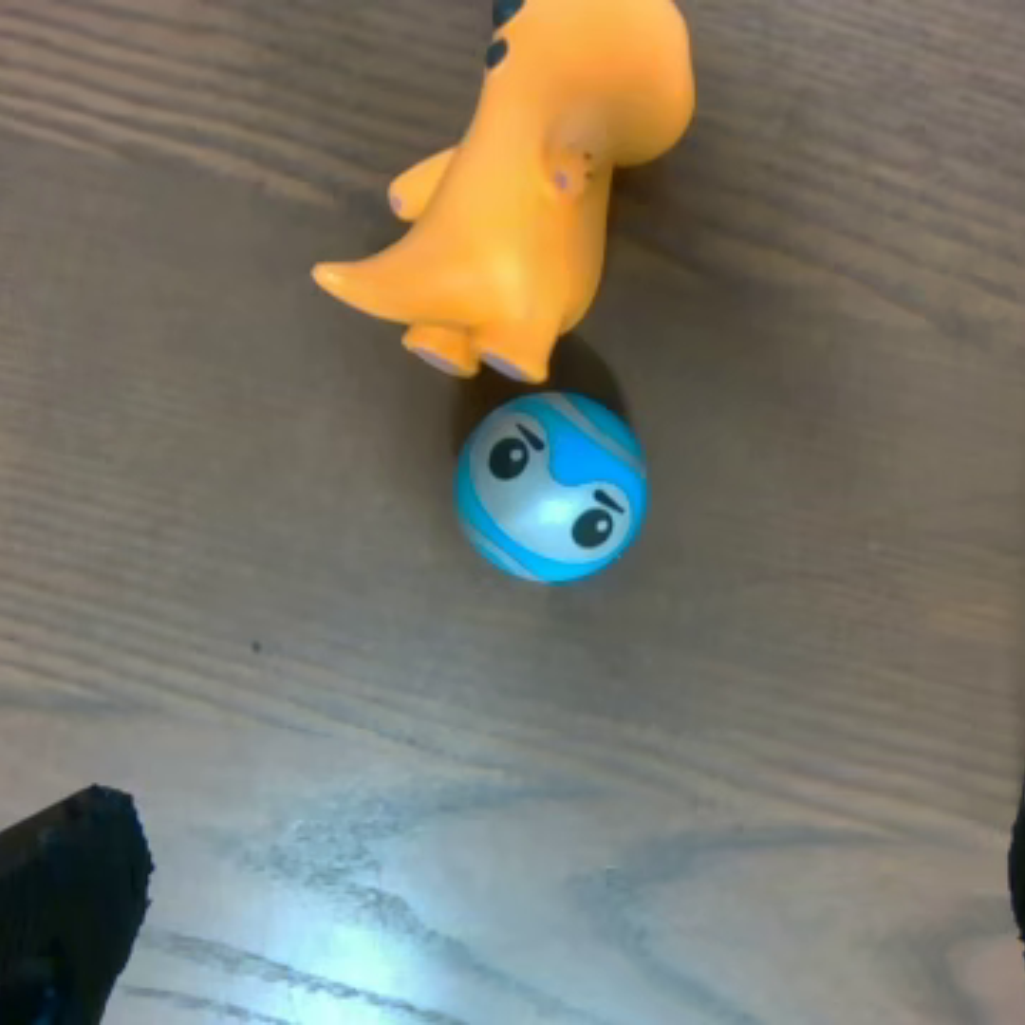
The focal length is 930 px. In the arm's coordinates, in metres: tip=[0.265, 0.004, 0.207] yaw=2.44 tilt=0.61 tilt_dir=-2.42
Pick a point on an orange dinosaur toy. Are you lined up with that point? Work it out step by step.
Orange dinosaur toy: pixel (482, 280)
Spot straight below the gripper: (496, 707)
Offset right in the picture ≈ -0.007 m
Offset up in the picture ≈ 0.125 m
Picture right, in the arm's axes = (cos(yaw), sin(yaw)) = (cos(2.44), sin(2.44)) = (-0.764, 0.645)
Picture up, in the arm's axes = (-sin(yaw), cos(yaw)) = (-0.645, -0.764)
Move = offset right × picture right + offset up × picture up = -0.007 × (-0.764, 0.645) + 0.125 × (-0.645, -0.764) = (-0.075, -0.100) m
Goal = tip + move = (0.265, 0.004) + (-0.075, -0.100) = (0.190, -0.096) m
Length of the move = √((-0.075)² + (-0.100)²) = 0.125 m
Lined up (within 0.02 m)? 0.125 ≥ 0.02, so no
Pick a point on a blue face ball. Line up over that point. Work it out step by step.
Blue face ball: pixel (550, 493)
Spot straight below the gripper: (496, 707)
Offset right in the picture ≈ 0.013 m
Offset up in the picture ≈ 0.062 m
Picture right, in the arm's axes = (cos(yaw), sin(yaw)) = (cos(2.44), sin(2.44)) = (-0.764, 0.645)
Picture up, in the arm's axes = (-sin(yaw), cos(yaw)) = (-0.645, -0.764)
Move = offset right × picture right + offset up × picture up = 0.013 × (-0.764, 0.645) + 0.062 × (-0.645, -0.764) = (-0.050, -0.039) m
Goal = tip + move = (0.265, 0.004) + (-0.050, -0.039) = (0.215, -0.035) m
Length of the move = √((-0.050)² + (-0.039)²) = 0.063 m
Lined up before moving (within 0.02 m)? 0.063 ≥ 0.02, so no
